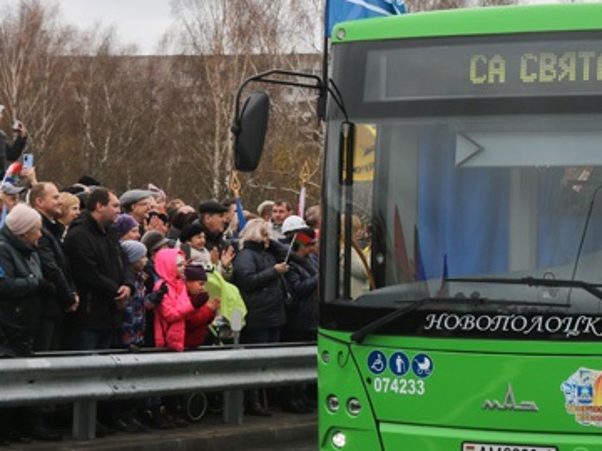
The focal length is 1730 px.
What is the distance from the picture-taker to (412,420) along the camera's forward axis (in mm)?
8994

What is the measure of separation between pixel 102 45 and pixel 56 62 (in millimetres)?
5675

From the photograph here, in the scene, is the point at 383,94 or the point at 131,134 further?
the point at 131,134

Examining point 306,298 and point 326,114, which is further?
point 306,298

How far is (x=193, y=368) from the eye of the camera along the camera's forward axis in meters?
13.5

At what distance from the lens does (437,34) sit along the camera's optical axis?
9.16 meters

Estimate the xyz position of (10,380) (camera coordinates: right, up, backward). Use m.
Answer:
(-1.92, -1.03, -11.63)

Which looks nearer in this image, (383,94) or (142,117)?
(383,94)

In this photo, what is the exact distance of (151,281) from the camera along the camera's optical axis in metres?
14.1

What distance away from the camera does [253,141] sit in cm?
930

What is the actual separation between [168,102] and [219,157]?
61.3ft

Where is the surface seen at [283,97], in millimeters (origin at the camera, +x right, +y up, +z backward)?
(-584, 4291, -58139)

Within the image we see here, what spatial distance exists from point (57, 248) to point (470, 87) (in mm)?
4575

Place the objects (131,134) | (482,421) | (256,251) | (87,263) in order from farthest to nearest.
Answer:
1. (131,134)
2. (256,251)
3. (87,263)
4. (482,421)

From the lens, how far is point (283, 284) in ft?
51.1

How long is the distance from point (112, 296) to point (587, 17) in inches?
206

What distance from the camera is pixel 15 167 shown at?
45.9 ft

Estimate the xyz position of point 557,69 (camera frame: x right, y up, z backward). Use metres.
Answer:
(1.32, 0.81, -8.87)

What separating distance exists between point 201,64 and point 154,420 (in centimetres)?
4754

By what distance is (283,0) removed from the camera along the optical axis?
5721cm

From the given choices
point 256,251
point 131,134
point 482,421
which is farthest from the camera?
point 131,134

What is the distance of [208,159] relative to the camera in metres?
60.9

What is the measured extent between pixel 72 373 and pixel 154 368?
962mm
